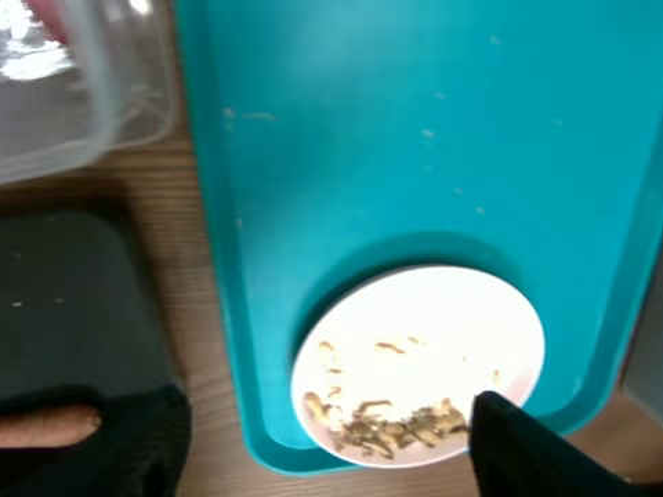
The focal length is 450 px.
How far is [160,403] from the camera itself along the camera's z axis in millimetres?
81

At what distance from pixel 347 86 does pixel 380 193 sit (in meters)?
0.068

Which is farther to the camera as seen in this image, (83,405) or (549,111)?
(83,405)

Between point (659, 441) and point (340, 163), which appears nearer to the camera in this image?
point (340, 163)

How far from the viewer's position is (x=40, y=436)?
30.3cm

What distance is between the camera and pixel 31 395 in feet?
1.028

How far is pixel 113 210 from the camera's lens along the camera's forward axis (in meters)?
0.266

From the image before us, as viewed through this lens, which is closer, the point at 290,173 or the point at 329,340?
the point at 290,173

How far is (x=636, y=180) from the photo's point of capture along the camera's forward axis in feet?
0.989

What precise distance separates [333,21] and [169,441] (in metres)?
0.222

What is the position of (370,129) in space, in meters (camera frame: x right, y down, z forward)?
(0.023, -0.070, 0.265)

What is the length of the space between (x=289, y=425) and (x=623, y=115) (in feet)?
1.062

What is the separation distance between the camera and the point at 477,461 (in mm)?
92

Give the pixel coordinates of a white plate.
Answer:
(420, 344)

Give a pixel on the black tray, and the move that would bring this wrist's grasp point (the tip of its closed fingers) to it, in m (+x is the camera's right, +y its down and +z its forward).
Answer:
(26, 304), offset (-0.193, 0.002, 0.188)

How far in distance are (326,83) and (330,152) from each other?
39mm

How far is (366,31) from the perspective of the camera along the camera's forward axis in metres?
0.242

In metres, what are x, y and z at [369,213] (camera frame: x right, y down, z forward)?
(0.024, -0.023, 0.288)

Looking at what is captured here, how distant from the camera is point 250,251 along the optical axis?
288 millimetres
